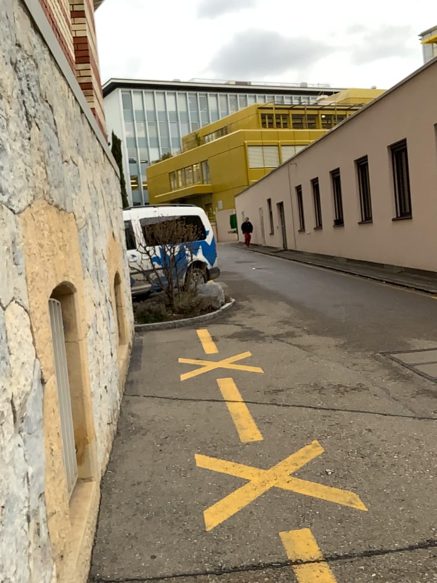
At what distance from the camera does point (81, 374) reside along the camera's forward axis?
3348 mm

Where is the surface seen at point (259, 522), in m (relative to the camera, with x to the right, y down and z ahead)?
(0.20, 1.09, 3.05)

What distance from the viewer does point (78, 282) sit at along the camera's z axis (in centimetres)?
342

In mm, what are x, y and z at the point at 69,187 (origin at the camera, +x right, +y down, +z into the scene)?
(-822, -576, 3506)

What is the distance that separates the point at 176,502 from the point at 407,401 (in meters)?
2.16

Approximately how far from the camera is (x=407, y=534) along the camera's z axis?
2.87m

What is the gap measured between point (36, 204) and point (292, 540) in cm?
178

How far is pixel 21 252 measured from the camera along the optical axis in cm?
198

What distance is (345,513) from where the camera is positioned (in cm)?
308

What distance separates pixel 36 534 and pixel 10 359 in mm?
518

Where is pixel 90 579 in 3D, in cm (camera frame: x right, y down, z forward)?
(-52, 118, 269)

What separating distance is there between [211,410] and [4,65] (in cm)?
347

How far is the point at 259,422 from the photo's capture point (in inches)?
178

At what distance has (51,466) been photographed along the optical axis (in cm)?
231

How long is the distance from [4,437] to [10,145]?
2.84 ft

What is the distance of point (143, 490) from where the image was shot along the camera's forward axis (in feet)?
11.5

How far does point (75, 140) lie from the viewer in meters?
3.84
